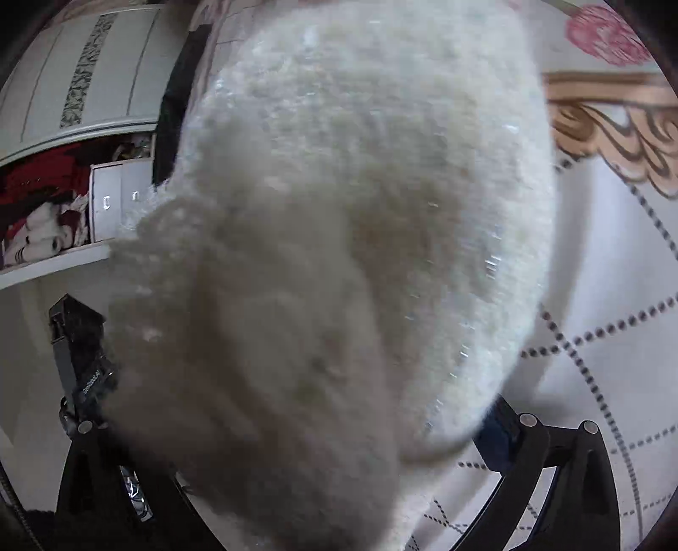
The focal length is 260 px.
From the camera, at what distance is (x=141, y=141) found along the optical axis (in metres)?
1.071
